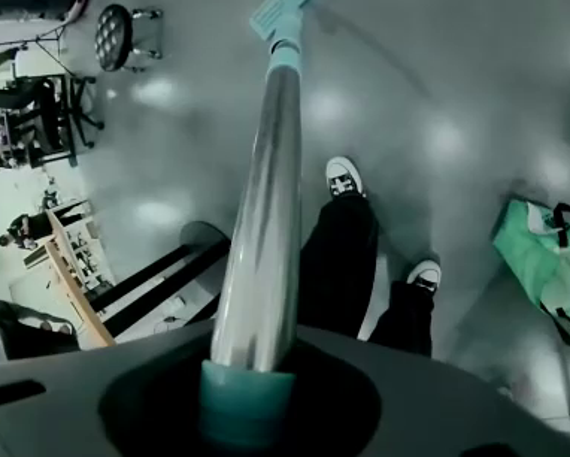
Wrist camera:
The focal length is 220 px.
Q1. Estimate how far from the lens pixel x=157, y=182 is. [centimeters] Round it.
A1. around 127 centimeters

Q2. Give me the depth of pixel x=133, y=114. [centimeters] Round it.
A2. around 111 centimeters

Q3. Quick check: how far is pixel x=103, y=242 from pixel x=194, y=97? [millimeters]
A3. around 2759 millimeters

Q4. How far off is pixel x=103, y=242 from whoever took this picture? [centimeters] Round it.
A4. around 250 centimeters

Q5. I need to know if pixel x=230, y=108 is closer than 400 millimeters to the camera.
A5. no

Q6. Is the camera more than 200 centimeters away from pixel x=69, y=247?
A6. yes

